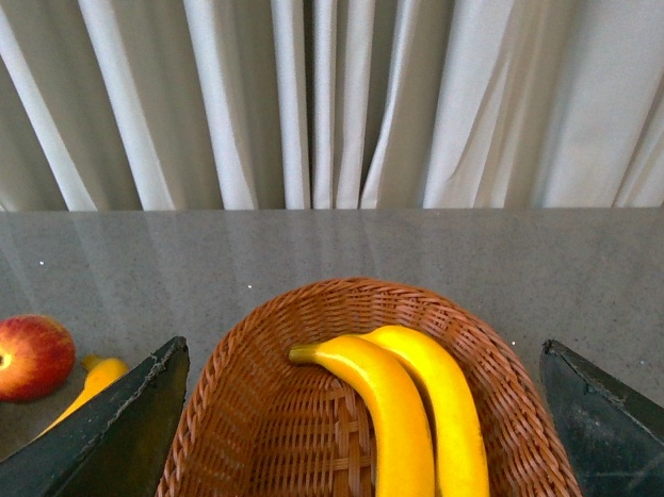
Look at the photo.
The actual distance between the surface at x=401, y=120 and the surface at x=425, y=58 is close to 8.5 cm.
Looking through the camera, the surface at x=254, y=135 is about 63.7 cm away.
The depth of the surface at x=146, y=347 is 42.4 cm.
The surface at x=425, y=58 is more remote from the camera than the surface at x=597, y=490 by 47.2 cm.
